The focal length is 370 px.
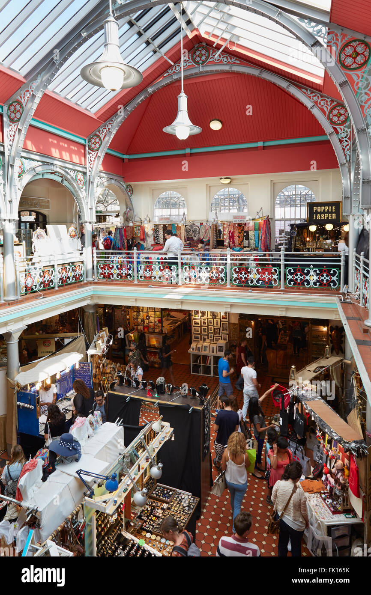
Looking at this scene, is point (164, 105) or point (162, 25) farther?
point (164, 105)

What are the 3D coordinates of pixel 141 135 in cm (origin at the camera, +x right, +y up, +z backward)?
(-159, 586, -1334)

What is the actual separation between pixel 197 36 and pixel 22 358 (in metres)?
11.4

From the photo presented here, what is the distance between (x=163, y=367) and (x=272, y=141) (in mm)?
8206

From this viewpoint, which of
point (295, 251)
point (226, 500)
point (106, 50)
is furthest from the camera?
point (295, 251)

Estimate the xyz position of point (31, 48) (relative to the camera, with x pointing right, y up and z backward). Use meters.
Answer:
(-3.17, 5.15, -7.61)

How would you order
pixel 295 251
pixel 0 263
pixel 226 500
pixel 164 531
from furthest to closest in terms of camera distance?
pixel 295 251
pixel 0 263
pixel 226 500
pixel 164 531

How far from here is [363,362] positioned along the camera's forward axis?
4.12m

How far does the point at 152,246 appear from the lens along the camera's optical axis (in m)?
14.2

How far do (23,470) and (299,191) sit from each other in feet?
38.6

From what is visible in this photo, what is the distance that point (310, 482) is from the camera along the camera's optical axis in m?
5.34

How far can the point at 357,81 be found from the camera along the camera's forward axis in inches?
220

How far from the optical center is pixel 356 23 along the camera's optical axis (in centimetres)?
524

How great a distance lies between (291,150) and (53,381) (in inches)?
397

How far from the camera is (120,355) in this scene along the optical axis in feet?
46.3

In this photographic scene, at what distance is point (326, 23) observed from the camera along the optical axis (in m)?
5.62

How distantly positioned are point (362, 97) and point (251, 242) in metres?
7.34

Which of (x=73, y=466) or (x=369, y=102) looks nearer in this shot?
(x=73, y=466)

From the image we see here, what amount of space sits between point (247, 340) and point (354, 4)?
9.66m

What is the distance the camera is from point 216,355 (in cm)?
1198

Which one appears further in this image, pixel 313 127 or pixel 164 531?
pixel 313 127

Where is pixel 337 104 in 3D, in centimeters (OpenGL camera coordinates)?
(359, 457, -872)

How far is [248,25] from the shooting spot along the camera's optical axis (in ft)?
29.0
